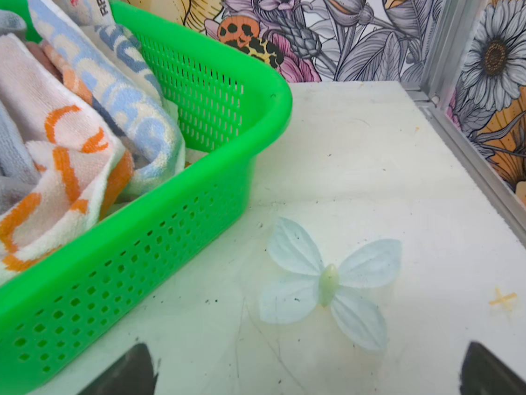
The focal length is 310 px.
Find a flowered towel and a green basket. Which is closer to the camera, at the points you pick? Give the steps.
Flowered towel: at (102, 61), depth ≈ 23.3 cm
Green basket: at (3, 368), depth ≈ 13.3 cm
Depths: 13.3 < 23.3
Closer: green basket
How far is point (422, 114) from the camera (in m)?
0.39
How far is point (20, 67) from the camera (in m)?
0.23
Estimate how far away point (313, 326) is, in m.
0.20
